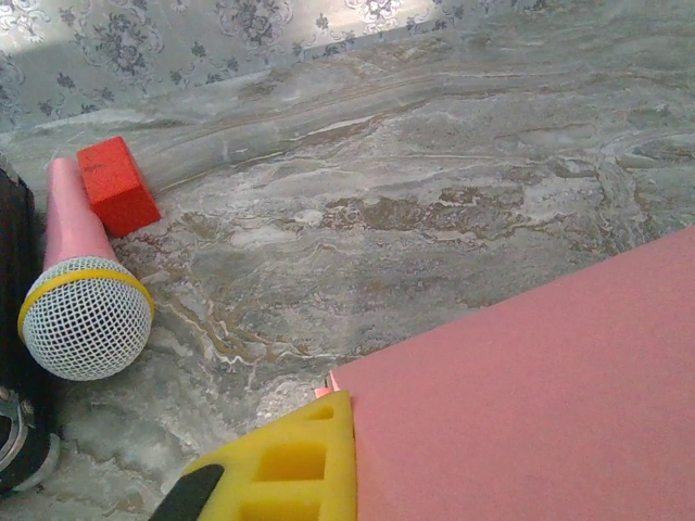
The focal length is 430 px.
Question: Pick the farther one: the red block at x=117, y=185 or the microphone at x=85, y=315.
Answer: The red block

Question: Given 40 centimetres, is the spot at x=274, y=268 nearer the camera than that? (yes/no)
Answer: Yes

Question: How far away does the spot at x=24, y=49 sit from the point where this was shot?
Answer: Approximately 34 centimetres

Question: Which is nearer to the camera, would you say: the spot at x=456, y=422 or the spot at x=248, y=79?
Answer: The spot at x=456, y=422

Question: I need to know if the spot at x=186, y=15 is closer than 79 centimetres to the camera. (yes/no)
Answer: Yes

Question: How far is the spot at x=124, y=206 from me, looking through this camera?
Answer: Approximately 25 centimetres

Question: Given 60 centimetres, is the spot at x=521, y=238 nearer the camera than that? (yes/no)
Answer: Yes

